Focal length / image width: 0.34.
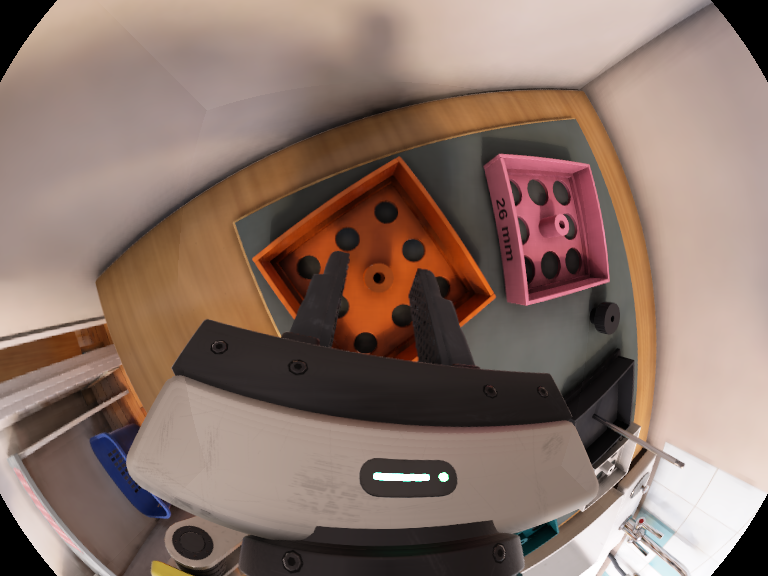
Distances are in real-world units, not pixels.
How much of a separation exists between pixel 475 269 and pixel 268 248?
129mm

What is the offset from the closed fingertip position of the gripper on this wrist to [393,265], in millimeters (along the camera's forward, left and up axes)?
(31, -9, 8)

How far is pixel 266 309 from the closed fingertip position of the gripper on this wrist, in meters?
0.092

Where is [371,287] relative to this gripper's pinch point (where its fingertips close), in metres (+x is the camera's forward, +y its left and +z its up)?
(0.008, 0.006, -0.007)

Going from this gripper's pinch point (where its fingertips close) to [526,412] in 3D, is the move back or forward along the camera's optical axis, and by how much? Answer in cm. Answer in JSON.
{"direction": "back", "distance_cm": 9.4}

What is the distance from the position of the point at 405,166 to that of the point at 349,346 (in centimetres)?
12.7

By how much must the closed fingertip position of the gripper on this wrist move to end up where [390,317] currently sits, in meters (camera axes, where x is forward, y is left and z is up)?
(0.032, -0.007, -0.028)

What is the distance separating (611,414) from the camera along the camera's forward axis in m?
0.225

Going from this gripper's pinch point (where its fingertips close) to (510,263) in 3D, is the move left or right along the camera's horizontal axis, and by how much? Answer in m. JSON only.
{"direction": "right", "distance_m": 0.097}

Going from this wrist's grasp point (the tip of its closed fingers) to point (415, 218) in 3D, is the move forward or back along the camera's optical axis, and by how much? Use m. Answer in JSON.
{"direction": "forward", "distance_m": 0.031}

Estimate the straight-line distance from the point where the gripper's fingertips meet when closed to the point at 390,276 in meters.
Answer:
0.011

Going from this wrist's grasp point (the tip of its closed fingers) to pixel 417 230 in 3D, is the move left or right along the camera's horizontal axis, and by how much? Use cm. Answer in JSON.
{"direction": "right", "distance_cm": 2.6}

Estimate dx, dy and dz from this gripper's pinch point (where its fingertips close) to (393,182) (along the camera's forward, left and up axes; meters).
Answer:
(0.023, -0.009, 0.067)

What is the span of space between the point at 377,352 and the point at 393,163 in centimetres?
12.9

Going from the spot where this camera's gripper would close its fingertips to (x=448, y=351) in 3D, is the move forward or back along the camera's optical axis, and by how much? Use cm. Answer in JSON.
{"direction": "back", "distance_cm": 5.9}

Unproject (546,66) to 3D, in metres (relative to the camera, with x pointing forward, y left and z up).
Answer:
(0.165, -0.169, 0.230)

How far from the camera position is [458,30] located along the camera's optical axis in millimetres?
109

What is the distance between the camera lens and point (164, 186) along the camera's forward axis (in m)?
0.139

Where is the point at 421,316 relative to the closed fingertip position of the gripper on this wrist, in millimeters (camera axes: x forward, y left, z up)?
(-29, -20, -21)

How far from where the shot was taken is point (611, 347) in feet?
0.738
